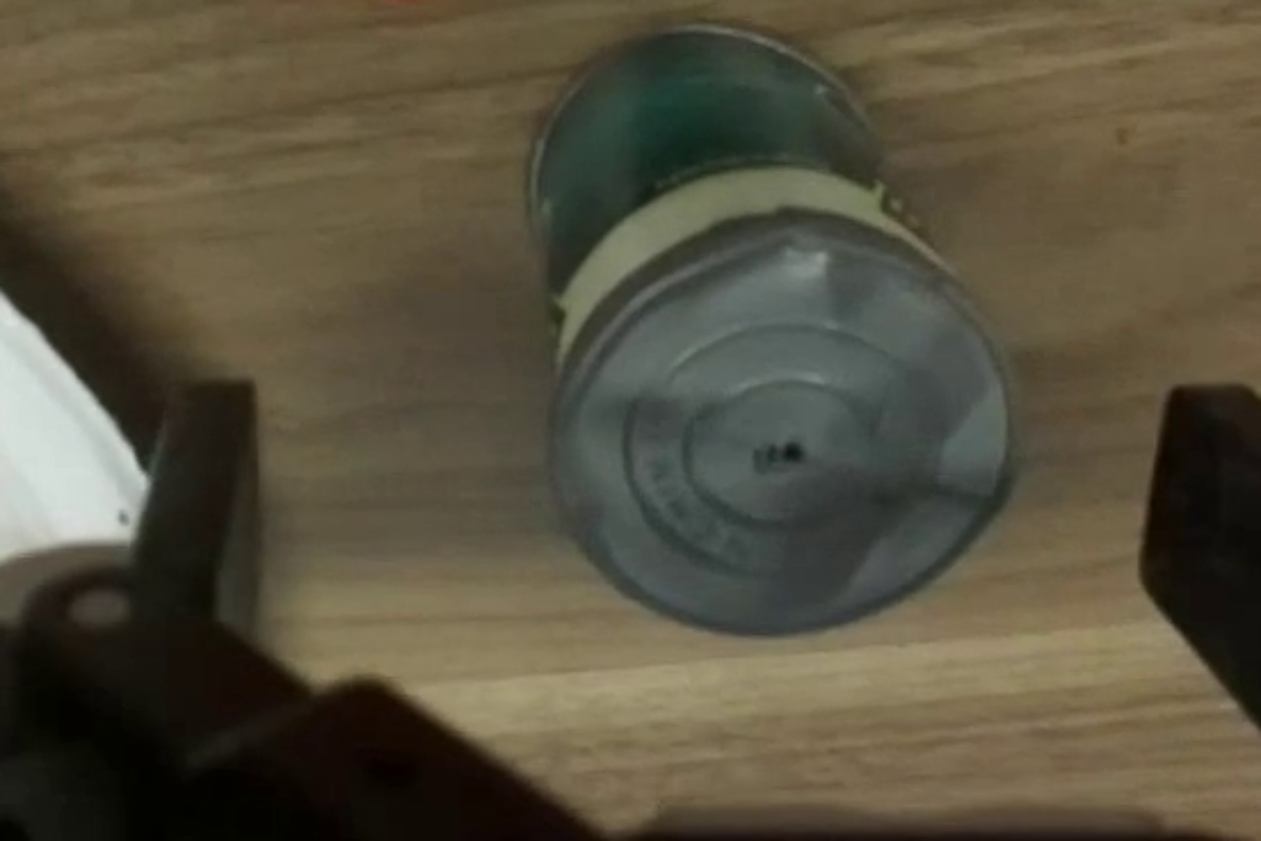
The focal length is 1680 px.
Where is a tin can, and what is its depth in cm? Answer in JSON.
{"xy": [786, 391], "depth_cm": 15.8}
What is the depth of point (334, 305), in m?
0.230
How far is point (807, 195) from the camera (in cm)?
16.3
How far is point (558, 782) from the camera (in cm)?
26.4
